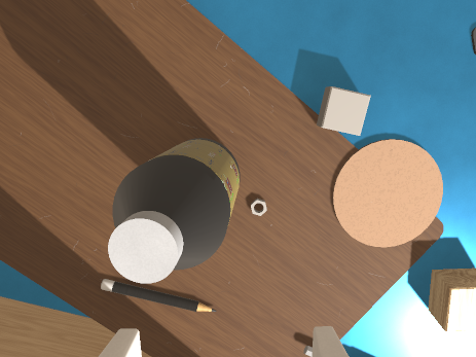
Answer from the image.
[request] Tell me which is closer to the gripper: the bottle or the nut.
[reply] the bottle
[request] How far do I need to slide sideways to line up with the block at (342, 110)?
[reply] right 7.8 cm
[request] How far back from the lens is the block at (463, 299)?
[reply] 35.3 cm
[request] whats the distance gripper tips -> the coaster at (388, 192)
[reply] 24.8 cm
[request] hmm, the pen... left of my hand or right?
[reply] left
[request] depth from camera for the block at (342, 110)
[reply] 31.3 cm
